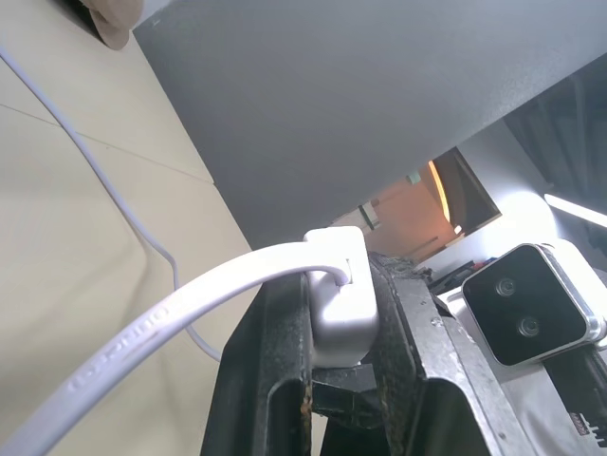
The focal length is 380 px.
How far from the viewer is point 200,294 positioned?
0.063 m

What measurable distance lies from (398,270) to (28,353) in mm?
193

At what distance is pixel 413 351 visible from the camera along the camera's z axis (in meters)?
0.063

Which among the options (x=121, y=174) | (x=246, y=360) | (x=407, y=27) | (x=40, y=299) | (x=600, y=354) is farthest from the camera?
(x=407, y=27)

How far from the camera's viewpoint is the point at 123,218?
325 mm

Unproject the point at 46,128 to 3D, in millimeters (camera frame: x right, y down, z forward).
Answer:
(-206, -81, 297)

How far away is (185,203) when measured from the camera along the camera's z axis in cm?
47.4

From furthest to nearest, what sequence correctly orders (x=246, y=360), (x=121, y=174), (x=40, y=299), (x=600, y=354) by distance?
(x=121, y=174) → (x=40, y=299) → (x=600, y=354) → (x=246, y=360)

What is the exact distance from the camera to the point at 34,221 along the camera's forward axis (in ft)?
0.760

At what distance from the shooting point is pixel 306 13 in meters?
0.743

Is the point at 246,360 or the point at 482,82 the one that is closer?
the point at 246,360

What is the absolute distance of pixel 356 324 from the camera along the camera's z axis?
3.03 inches

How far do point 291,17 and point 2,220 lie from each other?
69.7 cm

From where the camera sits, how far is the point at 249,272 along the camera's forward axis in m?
0.066

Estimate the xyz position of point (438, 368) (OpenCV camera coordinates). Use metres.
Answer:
(0.022, 0.023, 0.061)

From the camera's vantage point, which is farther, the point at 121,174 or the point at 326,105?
the point at 326,105

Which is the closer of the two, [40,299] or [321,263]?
[321,263]

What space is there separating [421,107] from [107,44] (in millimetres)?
591

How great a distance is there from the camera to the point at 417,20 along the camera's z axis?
29.25 inches

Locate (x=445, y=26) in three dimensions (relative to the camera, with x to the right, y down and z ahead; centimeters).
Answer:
(28.6, -41.0, 74.6)

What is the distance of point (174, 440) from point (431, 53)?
79.8 centimetres

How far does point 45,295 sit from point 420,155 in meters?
0.756

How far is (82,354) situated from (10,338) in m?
0.039
